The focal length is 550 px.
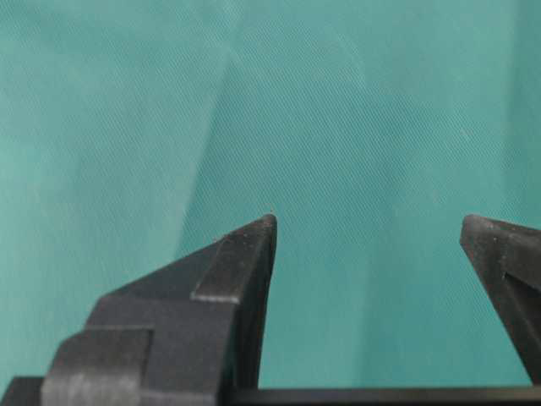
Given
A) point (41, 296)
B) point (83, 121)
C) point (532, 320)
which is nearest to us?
point (532, 320)

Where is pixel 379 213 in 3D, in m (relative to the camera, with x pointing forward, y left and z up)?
(0.254, -0.052, -0.001)

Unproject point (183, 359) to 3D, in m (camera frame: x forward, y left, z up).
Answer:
(0.074, 0.011, -0.020)

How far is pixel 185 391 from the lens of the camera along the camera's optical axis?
0.227 feet

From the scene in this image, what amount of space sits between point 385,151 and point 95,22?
0.503 feet

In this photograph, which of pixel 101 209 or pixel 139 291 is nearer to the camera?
pixel 139 291

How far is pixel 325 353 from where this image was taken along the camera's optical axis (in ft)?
0.766

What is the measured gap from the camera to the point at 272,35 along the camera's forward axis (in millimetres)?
275

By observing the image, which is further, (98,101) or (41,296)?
(98,101)

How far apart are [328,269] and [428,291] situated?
46 mm

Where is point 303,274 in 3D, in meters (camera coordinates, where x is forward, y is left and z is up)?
(0.242, -0.016, -0.028)

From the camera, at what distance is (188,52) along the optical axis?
26.7cm

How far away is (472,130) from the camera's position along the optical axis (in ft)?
0.890

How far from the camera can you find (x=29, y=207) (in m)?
0.238

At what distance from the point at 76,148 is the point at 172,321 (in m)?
0.185

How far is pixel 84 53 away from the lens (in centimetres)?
26.1

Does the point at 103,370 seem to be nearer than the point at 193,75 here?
Yes

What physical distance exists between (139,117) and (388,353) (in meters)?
0.154

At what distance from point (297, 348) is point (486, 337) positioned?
84mm

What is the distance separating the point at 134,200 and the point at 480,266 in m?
0.150

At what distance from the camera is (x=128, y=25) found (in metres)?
0.267

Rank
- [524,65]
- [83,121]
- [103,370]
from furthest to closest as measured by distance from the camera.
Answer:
[524,65]
[83,121]
[103,370]

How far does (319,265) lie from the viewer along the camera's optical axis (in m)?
0.244
